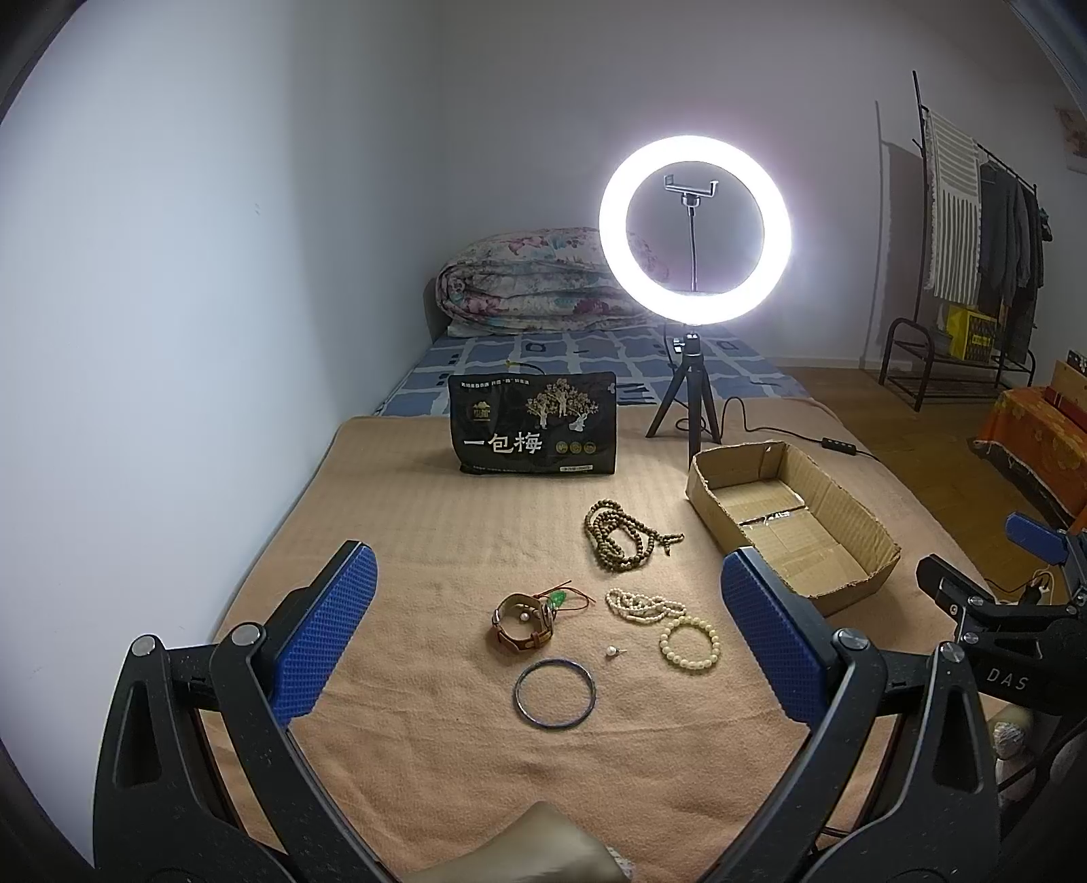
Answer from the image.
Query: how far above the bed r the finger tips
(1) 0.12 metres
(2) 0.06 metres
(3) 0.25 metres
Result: 3
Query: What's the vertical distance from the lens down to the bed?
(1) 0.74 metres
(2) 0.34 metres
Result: 2
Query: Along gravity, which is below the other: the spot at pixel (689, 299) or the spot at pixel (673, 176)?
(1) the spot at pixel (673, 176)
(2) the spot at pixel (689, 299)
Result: 2
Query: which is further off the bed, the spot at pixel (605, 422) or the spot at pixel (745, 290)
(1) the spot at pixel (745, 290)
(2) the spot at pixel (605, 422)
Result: 1
